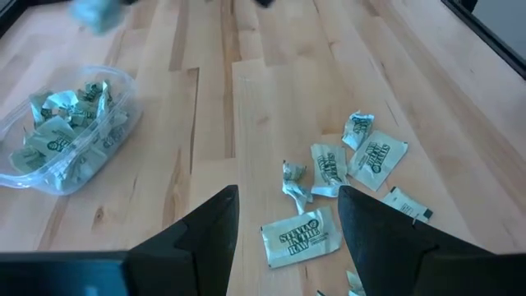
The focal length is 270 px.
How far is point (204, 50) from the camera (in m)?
0.376
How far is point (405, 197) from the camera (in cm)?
21.7
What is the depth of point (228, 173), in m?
0.252
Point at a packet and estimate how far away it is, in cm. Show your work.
Position in the image: (302, 238)
Edges: (265, 249), (335, 227)
Size in pixels = sqrt((335 - 265)**2 + (249 - 227)**2) = 73 px
True size ~ 5.8 cm
Depth = focal length * true size / size in pixels = 270 * 5.8 / 73 = 21.5 cm
